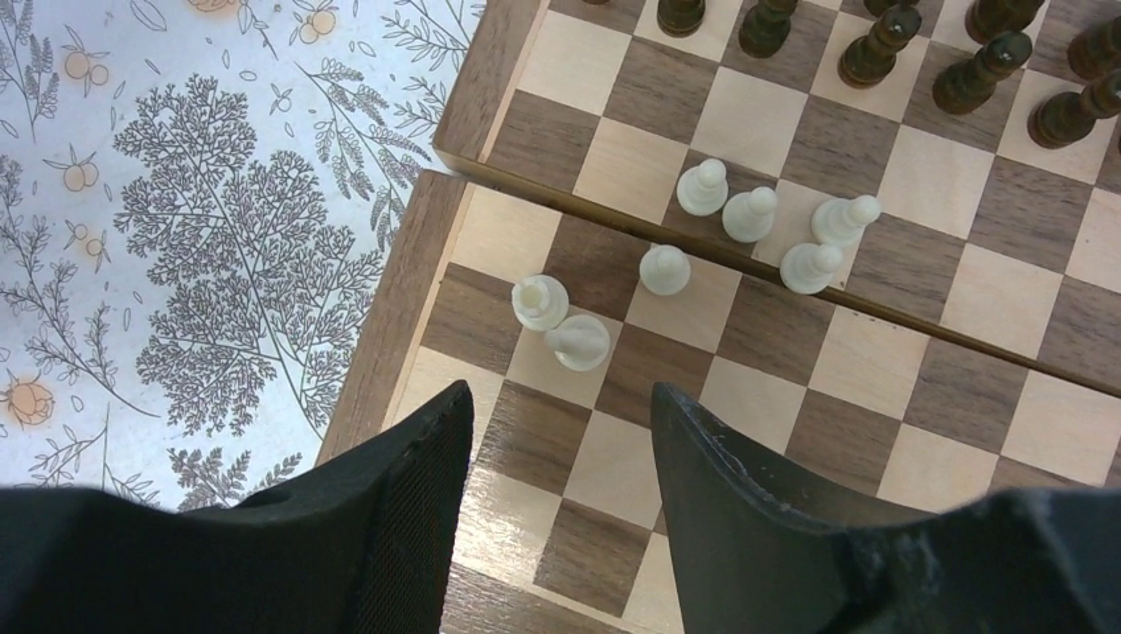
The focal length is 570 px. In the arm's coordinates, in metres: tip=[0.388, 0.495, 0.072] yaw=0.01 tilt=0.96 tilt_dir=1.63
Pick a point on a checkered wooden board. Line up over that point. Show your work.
Checkered wooden board: pixel (986, 256)
Going straight down, the gripper lands at: (572, 389)
Offset right in the image ≈ 0.130 m
Offset up in the image ≈ 0.041 m
Image right, in the arm's axes = (cos(yaw), sin(yaw)) = (cos(0.01), sin(0.01)) = (1.000, 0.010)
Image up, in the arm's axes = (-sin(yaw), cos(yaw)) = (-0.010, 1.000)
Move = offset right × image right + offset up × image up = 0.130 × (1.000, 0.010) + 0.041 × (-0.010, 1.000) = (0.130, 0.042) m
Target = tip + move = (0.388, 0.495) + (0.130, 0.042) = (0.518, 0.537) m
Length of the move = √(0.130² + 0.042²) = 0.137 m
Lined up already (within 0.02 m)? 0.137 ≥ 0.02, so no
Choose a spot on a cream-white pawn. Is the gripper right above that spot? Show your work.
Cream-white pawn: pixel (748, 210)
Going straight down, the gripper lands at: (572, 389)
Offset right in the image ≈ 0.055 m
Offset up in the image ≈ 0.053 m
Image right, in the arm's axes = (cos(yaw), sin(yaw)) = (cos(0.01), sin(0.01)) = (1.000, 0.010)
Image up, in the arm's axes = (-sin(yaw), cos(yaw)) = (-0.010, 1.000)
Move = offset right × image right + offset up × image up = 0.055 × (1.000, 0.010) + 0.053 × (-0.010, 1.000) = (0.054, 0.054) m
Target = tip + move = (0.388, 0.495) + (0.054, 0.054) = (0.442, 0.549) m
Length of the move = √(0.054² + 0.054²) = 0.076 m
Lined up (within 0.02 m)? 0.076 ≥ 0.02, so no
